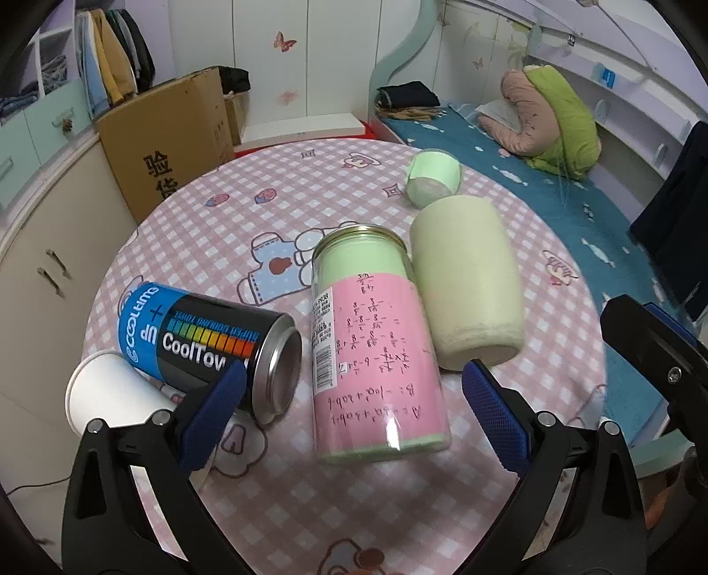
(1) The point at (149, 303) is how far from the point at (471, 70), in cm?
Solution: 203.5 cm
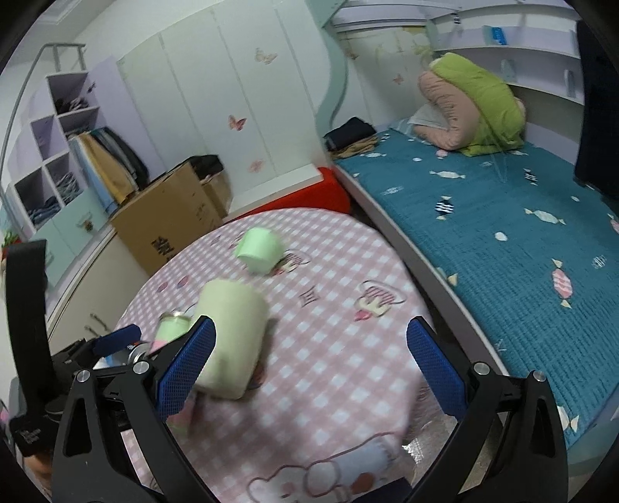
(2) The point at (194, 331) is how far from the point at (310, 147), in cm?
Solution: 171.4 cm
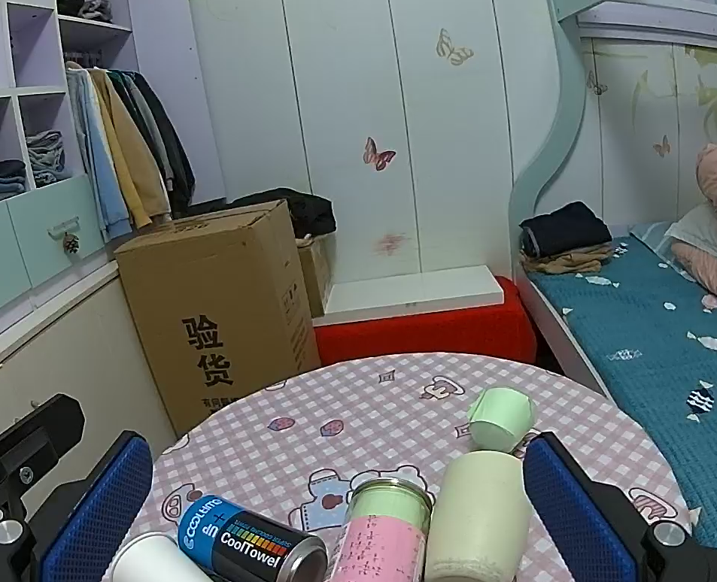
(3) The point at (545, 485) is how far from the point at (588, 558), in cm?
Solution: 2.5 cm
